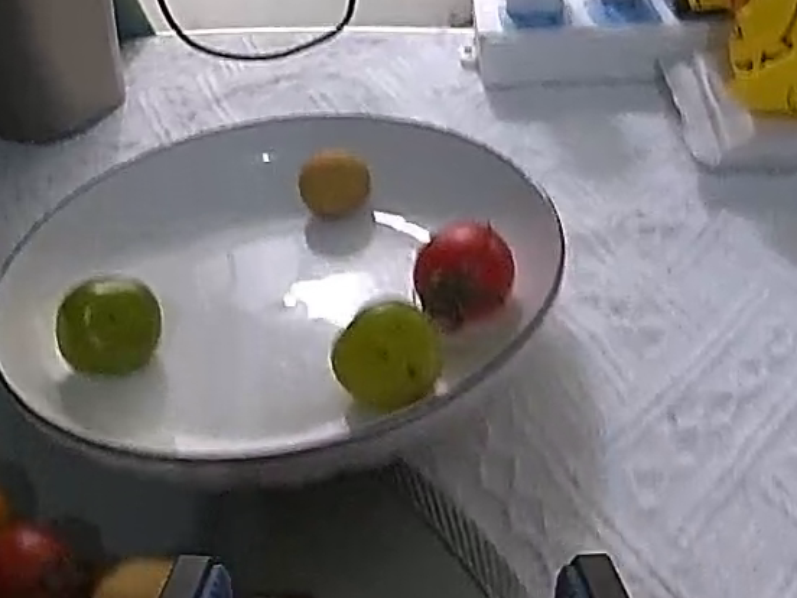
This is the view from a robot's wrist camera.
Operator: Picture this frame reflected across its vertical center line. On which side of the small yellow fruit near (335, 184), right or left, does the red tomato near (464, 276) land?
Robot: Left
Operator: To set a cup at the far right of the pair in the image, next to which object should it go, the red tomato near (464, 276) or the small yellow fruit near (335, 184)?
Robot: The red tomato
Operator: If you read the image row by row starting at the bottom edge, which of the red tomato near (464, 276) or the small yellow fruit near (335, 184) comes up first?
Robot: The red tomato
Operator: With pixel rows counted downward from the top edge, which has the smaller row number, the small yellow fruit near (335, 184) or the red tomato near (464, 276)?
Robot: The small yellow fruit
